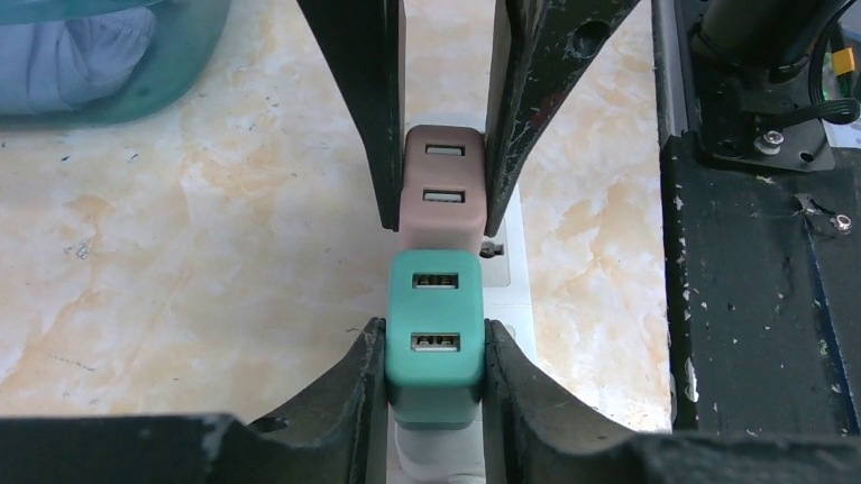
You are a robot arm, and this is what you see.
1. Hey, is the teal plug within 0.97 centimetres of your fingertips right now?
no
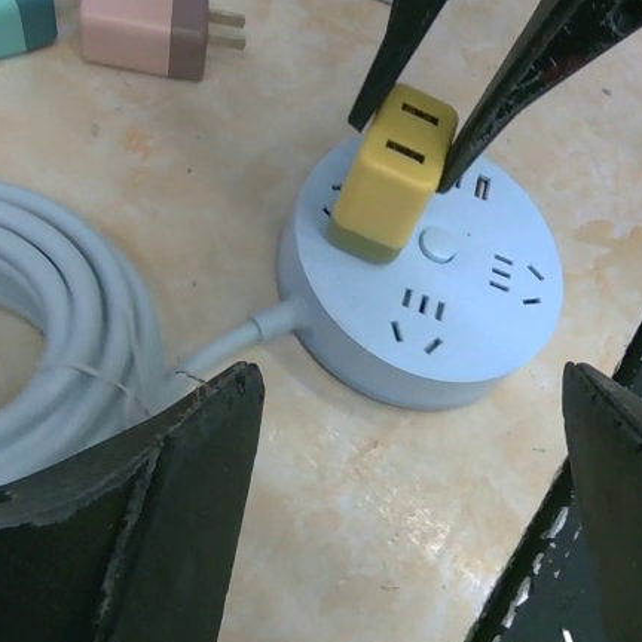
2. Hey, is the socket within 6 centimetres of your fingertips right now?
no
